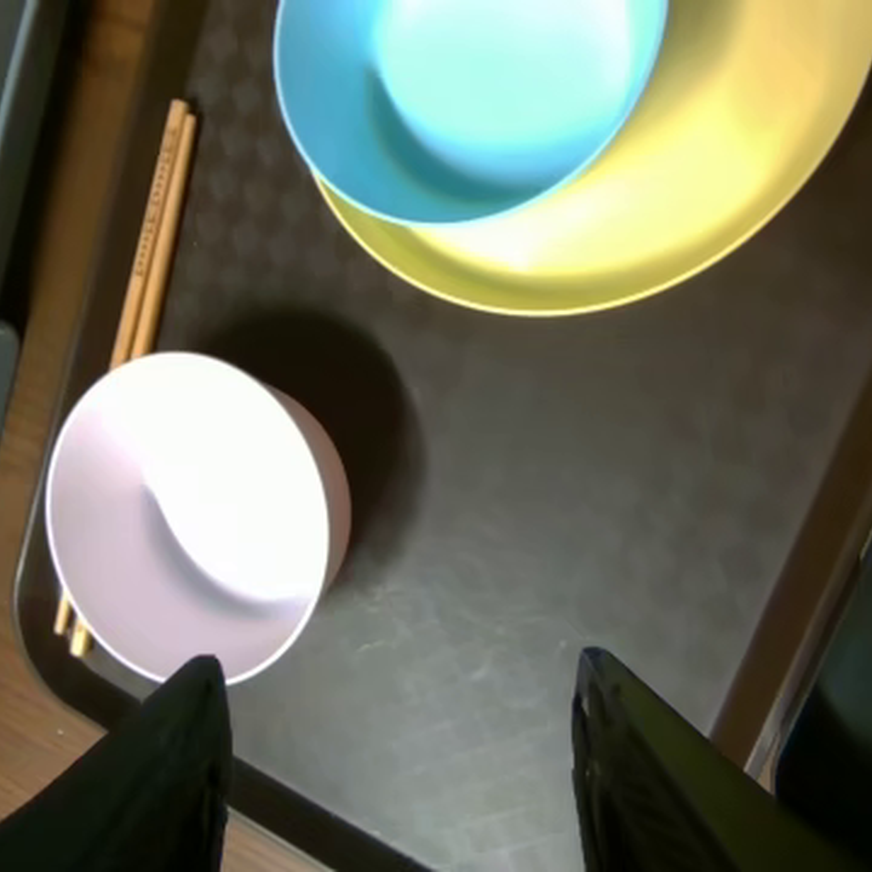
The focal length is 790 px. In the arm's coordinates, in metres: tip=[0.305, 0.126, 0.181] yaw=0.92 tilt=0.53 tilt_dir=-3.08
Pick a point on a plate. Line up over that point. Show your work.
Plate: at (735, 129)
Spot straight below the gripper: (585, 518)
Error right in the image ≈ 0.045 m
Error up in the image ≈ 0.125 m
Image right, in the arm's axes = (cos(yaw), sin(yaw)) = (cos(0.92), sin(0.92)) = (0.606, 0.796)
Image up, in the arm's axes = (-sin(yaw), cos(yaw)) = (-0.796, 0.606)
Move = error right × image right + error up × image up = 0.045 × (0.606, 0.796) + 0.125 × (-0.796, 0.606) = (-0.072, 0.112) m
Goal = tip + move = (0.305, 0.126) + (-0.072, 0.112) = (0.233, 0.238) m
Distance to move = √((-0.072)² + 0.112²) = 0.133 m
Lined up already (within 0.02 m)? 0.133 ≥ 0.02, so no
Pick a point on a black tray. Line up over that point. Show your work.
Black tray: at (589, 451)
Spot straight below the gripper: (585, 518)
Error right in the image ≈ 0.001 m
Error up in the image ≈ 0.023 m
Image right, in the arm's axes = (cos(yaw), sin(yaw)) = (cos(0.92), sin(0.92)) = (0.606, 0.796)
Image up, in the arm's axes = (-sin(yaw), cos(yaw)) = (-0.796, 0.606)
Move = error right × image right + error up × image up = 0.001 × (0.606, 0.796) + 0.023 × (-0.796, 0.606) = (-0.018, 0.015) m
Goal = tip + move = (0.305, 0.126) + (-0.018, 0.015) = (0.287, 0.141) m
Distance to move = √((-0.018)² + 0.015²) = 0.023 m
Lined up already (within 0.02 m)? 0.023 ≥ 0.02, so no
